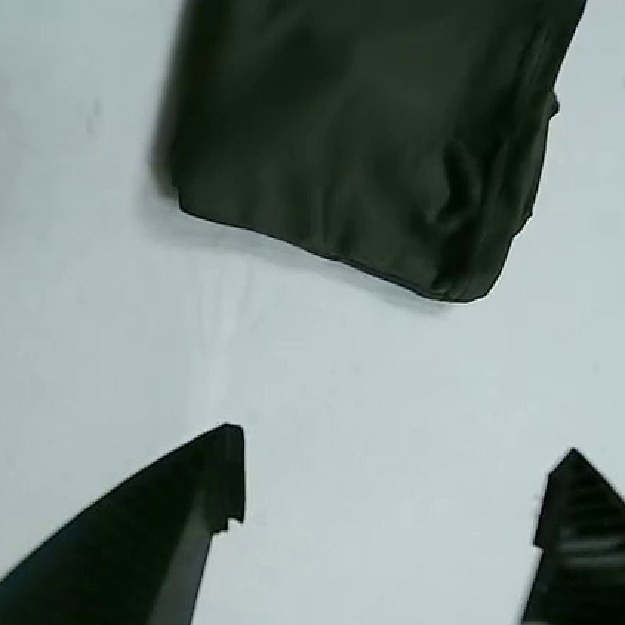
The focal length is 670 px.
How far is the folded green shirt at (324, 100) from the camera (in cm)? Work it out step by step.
Physical size: about 17.0 cm
Edge pixels: (174, 62), (544, 157)
Apparent size = sqrt((544 - 174)^2 + (157 - 62)^2) = 382 px
Depth = focal length * physical size / apparent size = 670 * 17.0 / 382 = 29.8 cm
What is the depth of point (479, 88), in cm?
30.4
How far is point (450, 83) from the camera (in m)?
0.300
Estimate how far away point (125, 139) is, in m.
0.286
